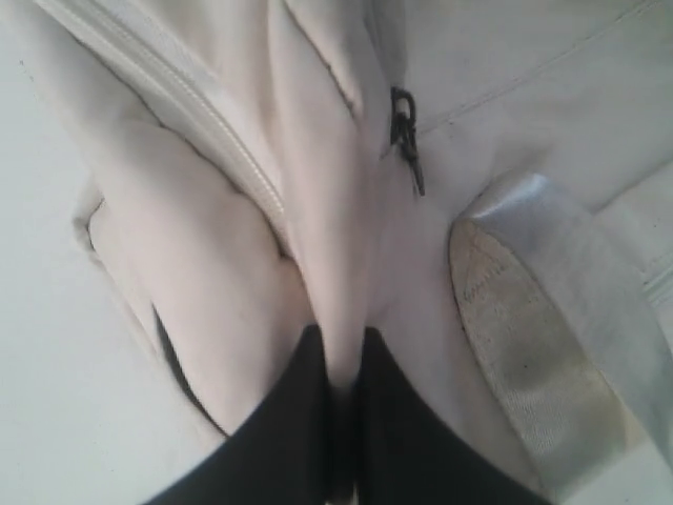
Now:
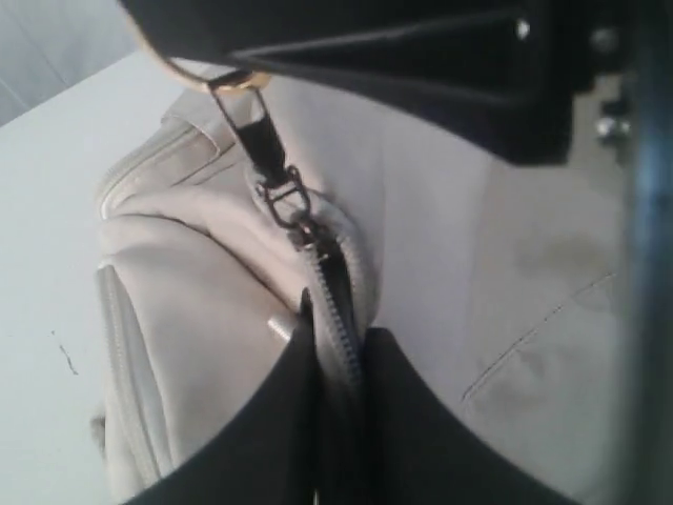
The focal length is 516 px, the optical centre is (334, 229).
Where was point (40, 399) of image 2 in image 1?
[32, 115]
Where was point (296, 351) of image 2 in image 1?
on the gripper
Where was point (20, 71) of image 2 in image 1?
out of view
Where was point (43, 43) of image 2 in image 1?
out of view
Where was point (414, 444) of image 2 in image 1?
on the gripper
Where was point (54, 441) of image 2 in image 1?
[49, 155]
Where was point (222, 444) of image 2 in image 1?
on the gripper
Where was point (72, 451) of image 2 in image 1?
[68, 165]
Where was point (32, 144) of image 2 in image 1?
out of view
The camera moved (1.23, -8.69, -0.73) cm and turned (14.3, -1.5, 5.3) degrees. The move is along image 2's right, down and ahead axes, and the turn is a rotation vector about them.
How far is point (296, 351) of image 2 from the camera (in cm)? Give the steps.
In image 1: it moves with the camera, so can't triangulate
Estimated depth ≈ 10.3 cm
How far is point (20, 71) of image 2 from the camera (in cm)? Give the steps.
In image 1: out of view, so can't triangulate
Estimated depth ≈ 53.1 cm
